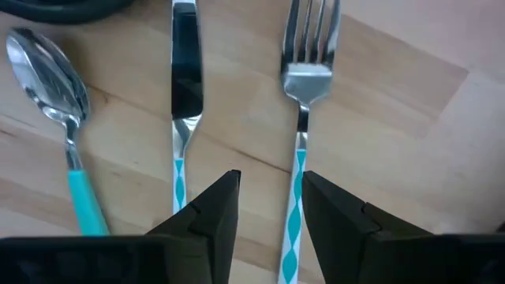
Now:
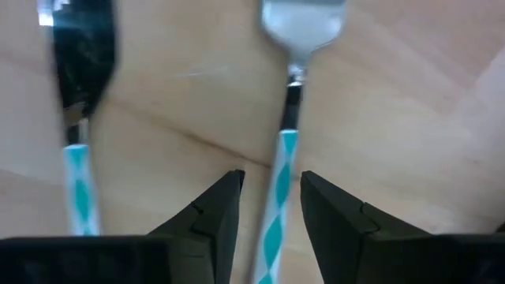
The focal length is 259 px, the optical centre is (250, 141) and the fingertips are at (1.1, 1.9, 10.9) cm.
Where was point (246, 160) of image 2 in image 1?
[276, 168]
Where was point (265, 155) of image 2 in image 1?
[287, 166]
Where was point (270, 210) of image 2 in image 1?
[291, 203]
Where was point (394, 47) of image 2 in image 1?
[374, 95]
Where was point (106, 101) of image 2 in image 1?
[196, 133]
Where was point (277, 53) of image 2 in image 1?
[291, 103]
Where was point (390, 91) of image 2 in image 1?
[375, 123]
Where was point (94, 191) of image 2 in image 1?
[185, 186]
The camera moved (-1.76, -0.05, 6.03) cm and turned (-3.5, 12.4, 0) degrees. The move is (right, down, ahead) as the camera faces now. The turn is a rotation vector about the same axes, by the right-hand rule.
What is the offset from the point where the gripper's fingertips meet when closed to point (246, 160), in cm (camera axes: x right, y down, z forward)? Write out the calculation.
In image 1: (276, 168)
Lens distortion: small
Without the rotation = (276, 168) rotated by (3.5, -12.4, 0) degrees = (220, 152)
Shift in x = 220 - 246 = -26 px
Pixels from centre = 220 - 250 = -30 px
Depth = (focal length × move right - pixels from centre × move ahead) / shift = (259 × (-1.76) - (-30) × 6.03) / (-26) = (-455.84 - (-180.9)) / (-26) = -274.94 / (-26) = 10.6 cm
Right of the camera = (x - centre x) × depth / focal length = (246 - 250) × 10.6 / 259 = -0.2 cm
Down from the camera = (y - centre y) × depth / focal length = (160 - 141) × 10.6 / 259 = 0.8 cm
From the fingertips = (right, down, depth) - fingertips = (-0.2, 0.8, 10.6) - (1.1, 1.9, 10.9) = (-1.3, -1.1, -0.3) cm
Is that point where the fingertips would close? maybe
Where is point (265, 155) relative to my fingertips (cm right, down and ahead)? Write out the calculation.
In image 1: (287, 166)
Lens distortion: small
Without the rotation = (287, 166) rotated by (3.5, -12.4, 0) degrees = (231, 150)
Shift in x = 231 - 265 = -34 px
Pixels from centre = 231 - 250 = -19 px
Depth = (focal length × move right - pixels from centre × move ahead) / shift = (259 × (-1.76) - (-19) × 6.03) / (-34) = (-455.84 - (-114.57)) / (-34) = -341.27 / (-34) = 10.0 cm
Right of the camera = (x - centre x) × depth / focal length = (265 - 250) × 10.0 / 259 = 0.6 cm
Down from the camera = (y - centre y) × depth / focal length = (155 - 141) × 10.0 / 259 = 0.5 cm
From the fingertips = (right, down, depth) - fingertips = (0.6, 0.5, 10.0) - (1.1, 1.9, 10.9) = (-0.5, -1.4, -0.9) cm
Is that point where the fingertips would close? maybe
